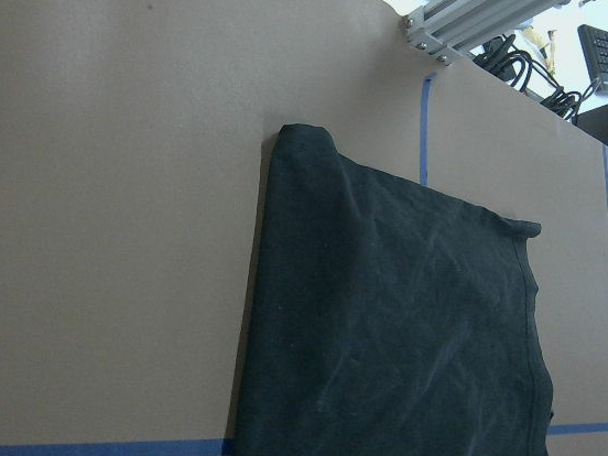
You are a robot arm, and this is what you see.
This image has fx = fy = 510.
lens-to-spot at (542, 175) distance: 63 centimetres
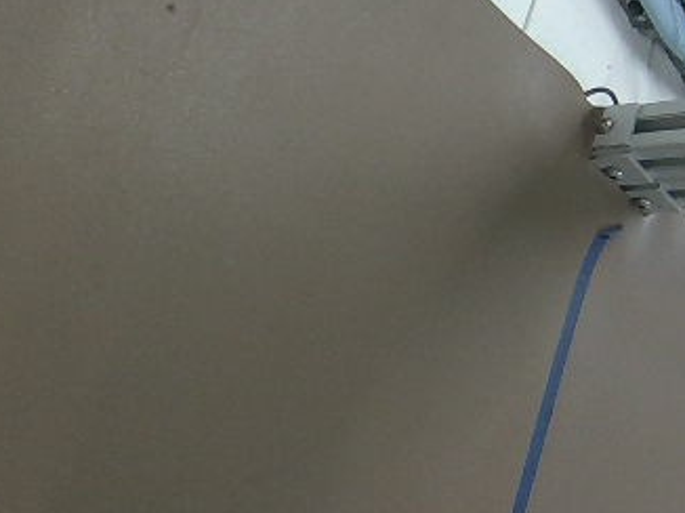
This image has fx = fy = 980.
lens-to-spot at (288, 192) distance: 39 centimetres
